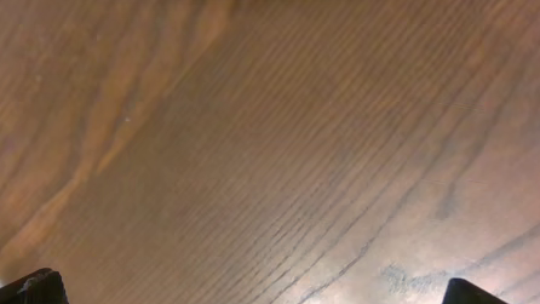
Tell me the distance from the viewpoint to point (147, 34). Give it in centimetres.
About 26.0 cm.
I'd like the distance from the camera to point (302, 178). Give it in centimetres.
About 25.7 cm.
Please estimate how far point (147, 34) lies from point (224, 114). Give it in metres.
About 0.075 m.
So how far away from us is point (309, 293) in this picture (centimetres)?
About 26.7 cm.
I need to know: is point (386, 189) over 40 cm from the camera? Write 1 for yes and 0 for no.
0
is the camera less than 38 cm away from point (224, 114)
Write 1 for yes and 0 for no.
1
